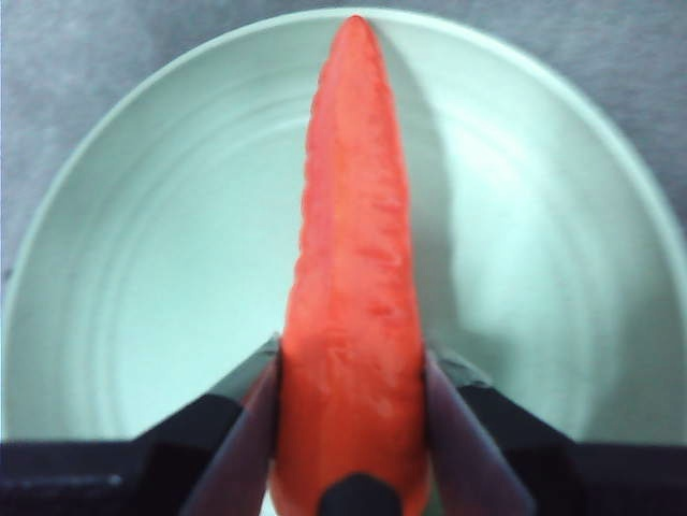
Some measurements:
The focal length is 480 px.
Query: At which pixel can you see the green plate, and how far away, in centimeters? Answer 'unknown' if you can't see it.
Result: <130, 270>, 17.5 centimetres
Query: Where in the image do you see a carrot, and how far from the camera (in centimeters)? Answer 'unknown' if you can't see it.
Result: <353, 270>, 11.5 centimetres
